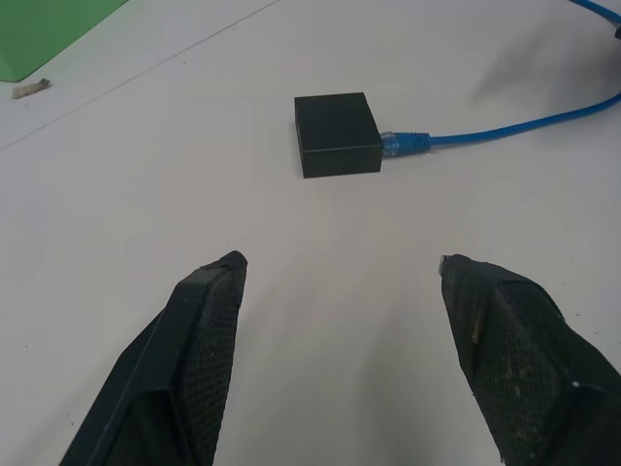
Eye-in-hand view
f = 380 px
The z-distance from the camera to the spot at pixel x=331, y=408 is 13cm.
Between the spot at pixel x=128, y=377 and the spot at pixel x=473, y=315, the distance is 7cm.
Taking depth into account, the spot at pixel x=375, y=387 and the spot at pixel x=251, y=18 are 35cm apart.
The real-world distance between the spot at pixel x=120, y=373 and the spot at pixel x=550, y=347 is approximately 7cm.
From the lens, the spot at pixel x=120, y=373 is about 6cm away.
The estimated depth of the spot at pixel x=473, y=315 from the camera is 8cm.
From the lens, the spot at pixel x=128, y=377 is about 6cm away.
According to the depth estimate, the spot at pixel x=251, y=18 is 36cm from the camera.
